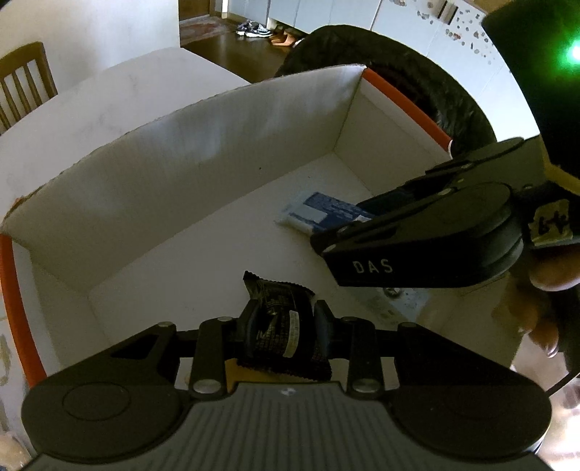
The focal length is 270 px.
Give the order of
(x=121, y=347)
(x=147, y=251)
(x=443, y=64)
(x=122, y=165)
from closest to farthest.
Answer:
(x=121, y=347) → (x=122, y=165) → (x=147, y=251) → (x=443, y=64)

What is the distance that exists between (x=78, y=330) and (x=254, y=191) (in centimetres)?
18.1

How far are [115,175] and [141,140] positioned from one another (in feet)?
0.080

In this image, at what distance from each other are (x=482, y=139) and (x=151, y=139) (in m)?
0.513

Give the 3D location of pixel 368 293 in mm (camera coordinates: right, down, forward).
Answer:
(60, 38, 193)

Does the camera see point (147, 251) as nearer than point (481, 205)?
No

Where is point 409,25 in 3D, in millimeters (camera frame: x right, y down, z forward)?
(731, -1290, 1109)

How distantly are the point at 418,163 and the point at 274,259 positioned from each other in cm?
13.9

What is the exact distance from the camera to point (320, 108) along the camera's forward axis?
0.653 feet

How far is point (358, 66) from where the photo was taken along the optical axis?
0.174m

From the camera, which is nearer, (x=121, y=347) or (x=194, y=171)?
(x=121, y=347)

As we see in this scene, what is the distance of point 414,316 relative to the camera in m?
0.176

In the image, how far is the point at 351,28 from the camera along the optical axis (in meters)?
0.434

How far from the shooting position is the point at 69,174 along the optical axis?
100 mm

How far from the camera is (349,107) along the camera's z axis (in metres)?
0.218

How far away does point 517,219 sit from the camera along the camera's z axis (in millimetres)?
62

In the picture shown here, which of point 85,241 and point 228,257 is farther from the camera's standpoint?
point 228,257

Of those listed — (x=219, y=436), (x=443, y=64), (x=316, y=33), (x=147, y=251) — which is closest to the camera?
(x=219, y=436)

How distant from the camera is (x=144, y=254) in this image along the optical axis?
19.5cm

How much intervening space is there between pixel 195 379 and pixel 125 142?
0.117m

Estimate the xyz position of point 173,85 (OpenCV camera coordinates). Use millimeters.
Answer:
(-152, -210, 299)

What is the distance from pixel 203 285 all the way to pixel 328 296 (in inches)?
3.77

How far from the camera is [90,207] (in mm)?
124
